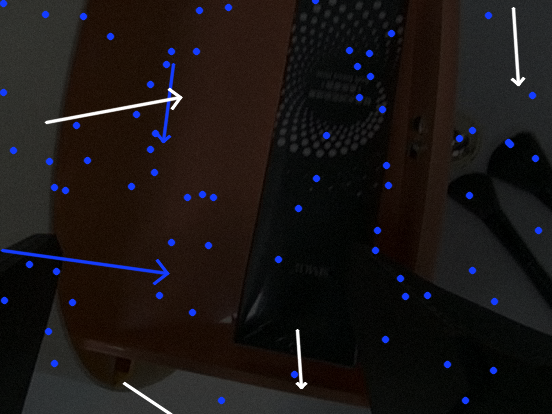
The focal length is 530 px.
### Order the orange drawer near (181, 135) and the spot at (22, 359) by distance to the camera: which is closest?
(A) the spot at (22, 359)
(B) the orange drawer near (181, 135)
A

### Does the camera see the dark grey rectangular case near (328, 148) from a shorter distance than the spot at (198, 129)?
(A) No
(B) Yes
B

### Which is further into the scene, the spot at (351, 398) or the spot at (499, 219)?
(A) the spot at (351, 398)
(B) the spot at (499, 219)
B

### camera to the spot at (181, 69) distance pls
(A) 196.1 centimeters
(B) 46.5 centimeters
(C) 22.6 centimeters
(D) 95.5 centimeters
C

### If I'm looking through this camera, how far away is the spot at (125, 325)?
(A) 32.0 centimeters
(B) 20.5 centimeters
B

